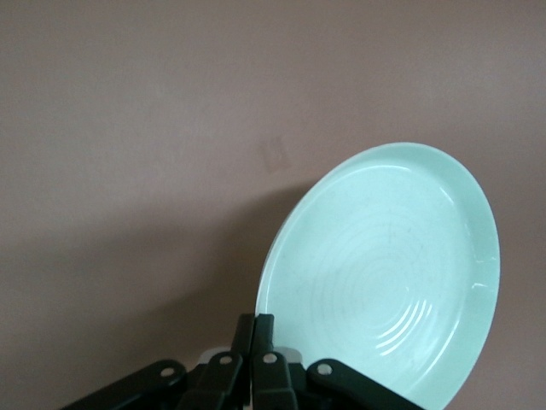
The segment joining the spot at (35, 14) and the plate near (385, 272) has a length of 28.6 centimeters.
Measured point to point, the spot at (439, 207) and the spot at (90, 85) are 25.5 centimeters apart.
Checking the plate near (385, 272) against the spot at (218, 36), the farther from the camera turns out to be the spot at (218, 36).
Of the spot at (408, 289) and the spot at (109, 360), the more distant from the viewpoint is the spot at (109, 360).
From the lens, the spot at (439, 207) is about 21.3 centimeters away.
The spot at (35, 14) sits 22.1 centimeters from the camera.
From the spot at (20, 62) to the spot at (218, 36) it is 13.9 centimeters.
